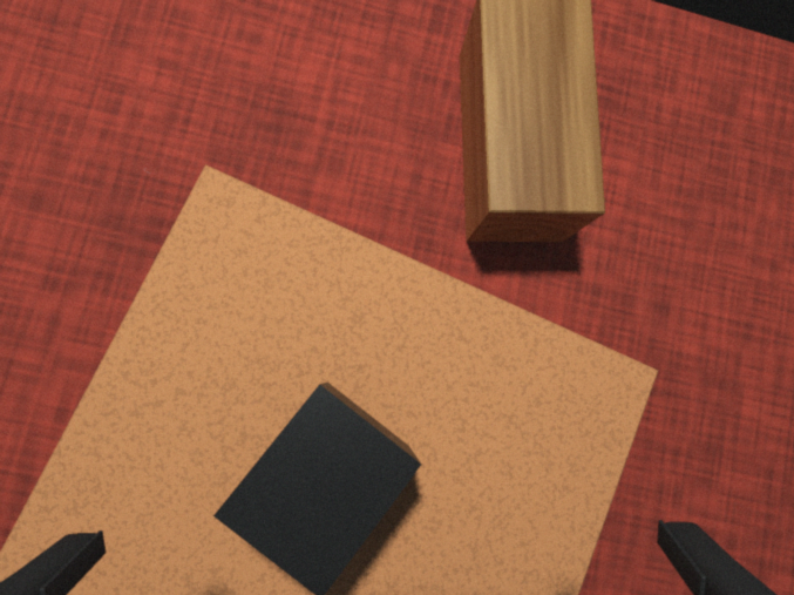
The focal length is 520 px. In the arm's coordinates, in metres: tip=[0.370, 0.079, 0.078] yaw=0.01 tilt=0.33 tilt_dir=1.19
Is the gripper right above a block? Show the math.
Block: pixel (319, 488)
Going straight down, the gripper lands at: (372, 479)
Error right in the image ≈ -0.015 m
Error up in the image ≈ -0.002 m
Image right, in the arm's axes = (cos(yaw), sin(yaw)) = (cos(0.01), sin(0.01)) = (1.000, 0.010)
Image up, in the arm's axes = (-sin(yaw), cos(yaw)) = (-0.010, 1.000)
Move = error right × image right + error up × image up = -0.015 × (1.000, 0.010) + (-0.002) × (-0.010, 1.000) = (-0.015, -0.002) m
New position = tip + move = (0.370, 0.079) + (-0.015, -0.002) = (0.355, 0.077) m
Length of the move = √((-0.015)² + (-0.002)²) = 0.015 m
Lined up (within 0.02 m)? 0.015 < 0.02, so yes
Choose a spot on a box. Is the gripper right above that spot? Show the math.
Box: pixel (399, 352)
Going straight down, the gripper lands at: (372, 479)
Error right in the image ≈ 0.011 m
Error up in the image ≈ 0.038 m
Image right, in the arm's axes = (cos(yaw), sin(yaw)) = (cos(0.01), sin(0.01)) = (1.000, 0.010)
Image up, in the arm's axes = (-sin(yaw), cos(yaw)) = (-0.010, 1.000)
Move = error right × image right + error up × image up = 0.011 × (1.000, 0.010) + 0.038 × (-0.010, 1.000) = (0.011, 0.038) m
New position = tip + move = (0.370, 0.079) + (0.011, 0.038) = (0.381, 0.117) m
Length of the move = √(0.011² + 0.038²) = 0.040 m
Lined up (within 0.02 m)? 0.040 ≥ 0.02, so no
